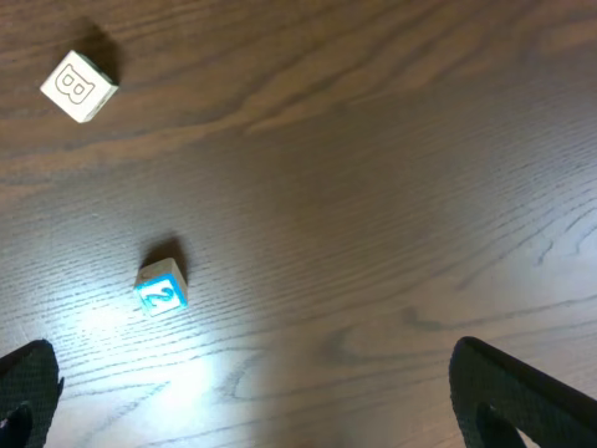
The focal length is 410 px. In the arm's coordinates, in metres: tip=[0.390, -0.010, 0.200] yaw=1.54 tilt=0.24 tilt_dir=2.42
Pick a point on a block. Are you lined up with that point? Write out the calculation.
Block: at (78, 87)
Going straight down, the gripper lands at: (204, 201)
Error right in the picture ~ -0.073 m
Error up in the picture ~ 0.077 m
Picture right, in the arm's axes = (cos(yaw), sin(yaw)) = (cos(1.54), sin(1.54)) = (0.031, 1.000)
Picture up, in the arm's axes = (-sin(yaw), cos(yaw)) = (-1.000, 0.031)
Move = error right * picture right + error up * picture up = -0.073 * (0.031, 1.000) + 0.077 * (-1.000, 0.031) = (-0.079, -0.071) m
Target = tip + move = (0.390, -0.010) + (-0.079, -0.071) = (0.311, -0.081) m
Length of the move = sqrt((-0.079)**2 + (-0.071)**2) = 0.106 m
Lined up (within 0.02 m)? 0.106 >= 0.02, so no
